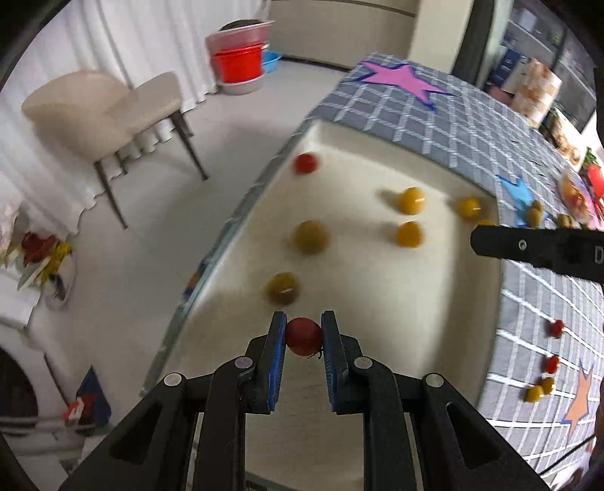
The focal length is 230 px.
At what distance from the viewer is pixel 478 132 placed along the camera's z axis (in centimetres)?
26.9

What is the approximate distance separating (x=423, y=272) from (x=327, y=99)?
0.867 ft

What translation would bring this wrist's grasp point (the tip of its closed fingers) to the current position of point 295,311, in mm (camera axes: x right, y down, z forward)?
(-6, 2, 30)

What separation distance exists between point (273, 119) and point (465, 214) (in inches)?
46.31

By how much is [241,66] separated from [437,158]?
1.416 metres

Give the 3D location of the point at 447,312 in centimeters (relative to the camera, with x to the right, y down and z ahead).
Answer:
(11.6, 4.4, 16.0)

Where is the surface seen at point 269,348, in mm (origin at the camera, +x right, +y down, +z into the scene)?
(-14, 36, 88)

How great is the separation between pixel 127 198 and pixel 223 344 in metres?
1.179

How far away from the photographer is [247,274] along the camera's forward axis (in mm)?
171

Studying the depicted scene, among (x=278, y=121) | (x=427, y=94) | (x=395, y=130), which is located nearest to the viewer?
(x=395, y=130)

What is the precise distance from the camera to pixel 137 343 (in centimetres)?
64.6

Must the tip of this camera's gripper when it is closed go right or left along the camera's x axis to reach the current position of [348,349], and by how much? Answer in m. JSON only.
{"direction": "right", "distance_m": 0.018}

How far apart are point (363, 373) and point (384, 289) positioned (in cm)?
10.4

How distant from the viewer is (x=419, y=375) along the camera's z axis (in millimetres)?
142

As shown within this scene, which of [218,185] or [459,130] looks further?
[218,185]

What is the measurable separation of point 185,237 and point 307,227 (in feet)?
2.586

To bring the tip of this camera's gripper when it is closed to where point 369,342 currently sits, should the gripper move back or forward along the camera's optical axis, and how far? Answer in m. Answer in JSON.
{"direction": "forward", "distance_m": 0.021}

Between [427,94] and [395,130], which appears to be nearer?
[395,130]

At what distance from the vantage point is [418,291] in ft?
0.546

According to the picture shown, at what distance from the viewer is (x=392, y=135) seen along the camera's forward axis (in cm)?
24.6

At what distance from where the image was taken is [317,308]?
0.529ft

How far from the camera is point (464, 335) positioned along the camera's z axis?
15.2 centimetres

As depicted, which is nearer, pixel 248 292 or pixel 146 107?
pixel 248 292

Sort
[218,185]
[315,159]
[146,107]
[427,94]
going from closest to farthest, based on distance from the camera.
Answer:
1. [315,159]
2. [427,94]
3. [146,107]
4. [218,185]

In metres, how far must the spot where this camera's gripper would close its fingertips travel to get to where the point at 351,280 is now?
0.056

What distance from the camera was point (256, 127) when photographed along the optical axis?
41.39 inches

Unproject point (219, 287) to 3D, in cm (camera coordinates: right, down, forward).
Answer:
(-6.1, 2.1, 15.7)
